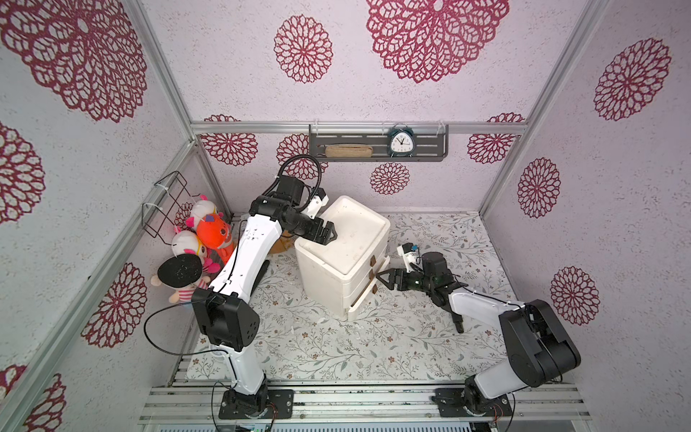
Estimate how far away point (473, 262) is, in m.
1.07
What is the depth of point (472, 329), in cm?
89.8
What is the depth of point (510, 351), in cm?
48.9
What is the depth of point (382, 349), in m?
0.86
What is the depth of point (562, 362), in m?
0.45
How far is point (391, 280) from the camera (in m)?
0.81
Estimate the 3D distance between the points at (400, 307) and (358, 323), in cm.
15.9
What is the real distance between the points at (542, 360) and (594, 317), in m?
0.45
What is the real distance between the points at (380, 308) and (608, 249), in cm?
64.7
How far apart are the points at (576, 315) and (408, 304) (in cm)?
48.7
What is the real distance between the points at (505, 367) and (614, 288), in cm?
40.3
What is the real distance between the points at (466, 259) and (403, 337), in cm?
43.7
